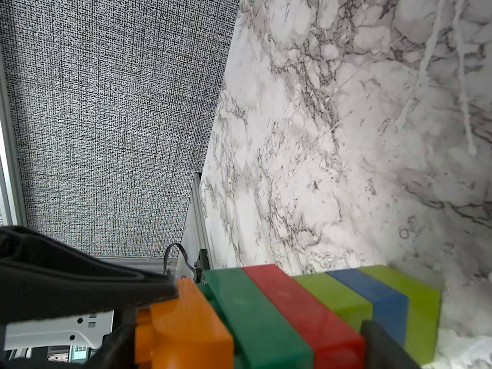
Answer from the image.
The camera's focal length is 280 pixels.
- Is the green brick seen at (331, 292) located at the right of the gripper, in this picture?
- yes
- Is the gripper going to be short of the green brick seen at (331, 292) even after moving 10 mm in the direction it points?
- yes
